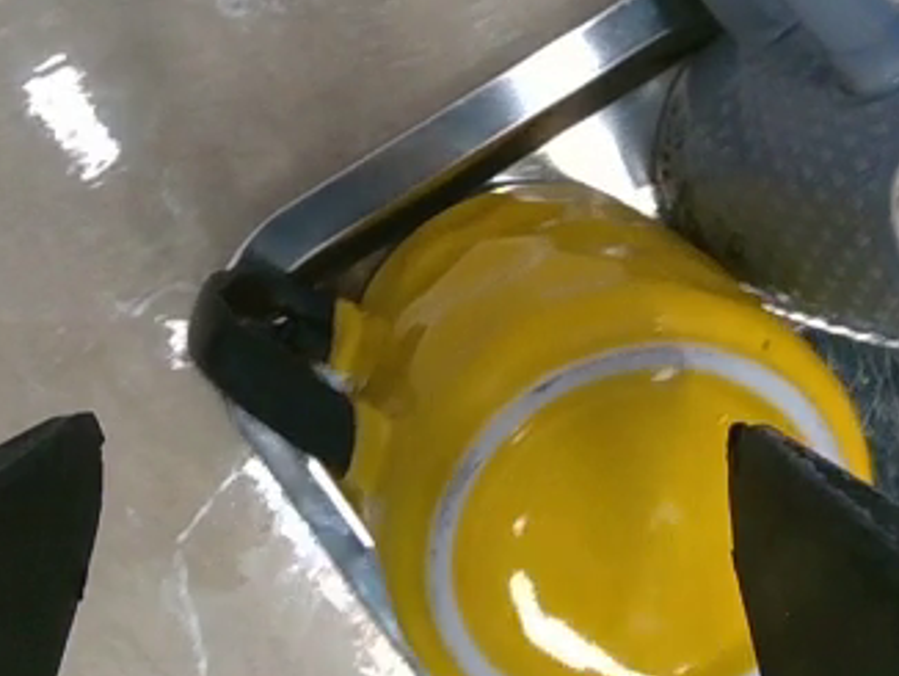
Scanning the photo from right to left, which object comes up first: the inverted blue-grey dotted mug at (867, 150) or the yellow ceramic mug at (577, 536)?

the inverted blue-grey dotted mug

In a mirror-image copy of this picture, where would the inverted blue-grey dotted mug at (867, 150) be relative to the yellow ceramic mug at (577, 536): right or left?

left

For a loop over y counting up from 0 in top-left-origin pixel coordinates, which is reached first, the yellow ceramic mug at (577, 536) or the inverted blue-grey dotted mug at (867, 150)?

the inverted blue-grey dotted mug

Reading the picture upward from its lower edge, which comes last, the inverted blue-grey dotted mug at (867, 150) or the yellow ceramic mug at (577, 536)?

the inverted blue-grey dotted mug

